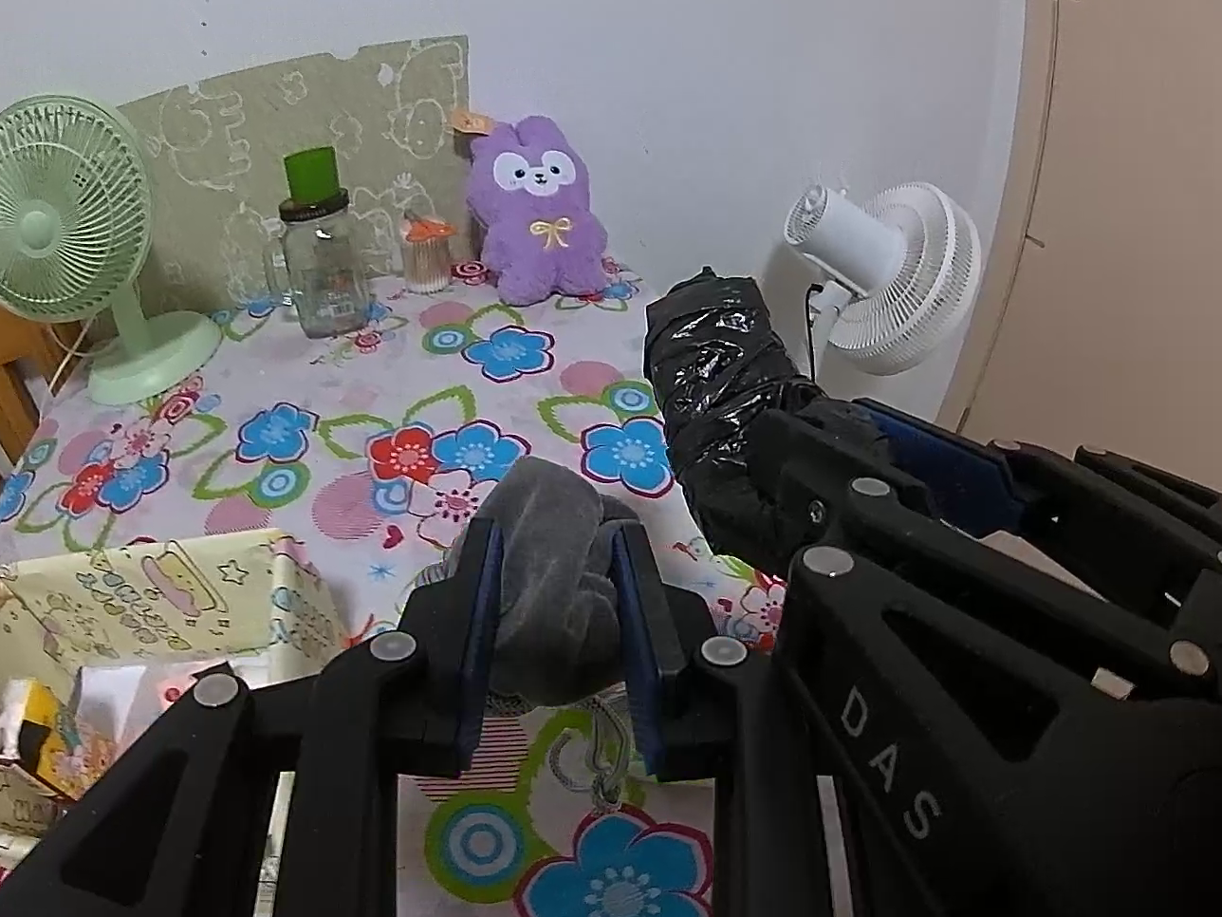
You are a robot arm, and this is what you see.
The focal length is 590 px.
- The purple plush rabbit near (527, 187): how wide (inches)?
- 4.6in
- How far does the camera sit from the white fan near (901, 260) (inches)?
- 26.2in
